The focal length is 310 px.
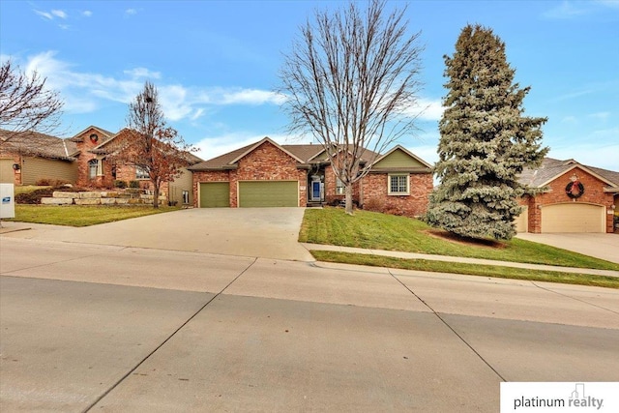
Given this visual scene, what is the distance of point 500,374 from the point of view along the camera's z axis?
10.1 ft

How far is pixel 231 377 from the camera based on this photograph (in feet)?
9.25

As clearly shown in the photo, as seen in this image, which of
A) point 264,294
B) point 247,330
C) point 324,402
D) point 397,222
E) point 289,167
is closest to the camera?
point 324,402

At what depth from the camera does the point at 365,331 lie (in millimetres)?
4027

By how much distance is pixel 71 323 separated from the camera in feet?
12.6

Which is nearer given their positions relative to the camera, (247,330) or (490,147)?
(247,330)

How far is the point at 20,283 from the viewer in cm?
529

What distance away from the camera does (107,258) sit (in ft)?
24.6

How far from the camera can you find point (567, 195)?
74.4 ft

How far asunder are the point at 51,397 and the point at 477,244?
15.3m

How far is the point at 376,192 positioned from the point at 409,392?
23.1 m

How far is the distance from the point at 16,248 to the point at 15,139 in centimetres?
798

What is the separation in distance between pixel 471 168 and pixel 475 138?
4.80ft

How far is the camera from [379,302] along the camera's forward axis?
209 inches

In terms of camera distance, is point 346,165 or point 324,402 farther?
point 346,165

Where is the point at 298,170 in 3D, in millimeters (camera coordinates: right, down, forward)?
(-876, -2817, 24078)

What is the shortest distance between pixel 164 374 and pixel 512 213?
15.1m

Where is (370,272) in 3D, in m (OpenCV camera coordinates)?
(1.56, 1.67, 7.77)

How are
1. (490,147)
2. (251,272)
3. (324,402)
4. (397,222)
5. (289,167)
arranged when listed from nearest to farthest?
(324,402) < (251,272) < (490,147) < (397,222) < (289,167)

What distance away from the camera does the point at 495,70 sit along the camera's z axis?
1385 centimetres

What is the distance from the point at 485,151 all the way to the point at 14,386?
15.5 m

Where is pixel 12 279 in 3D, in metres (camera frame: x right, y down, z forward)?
(-5.41, 1.32, 5.56)

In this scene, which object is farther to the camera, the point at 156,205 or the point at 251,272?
the point at 156,205
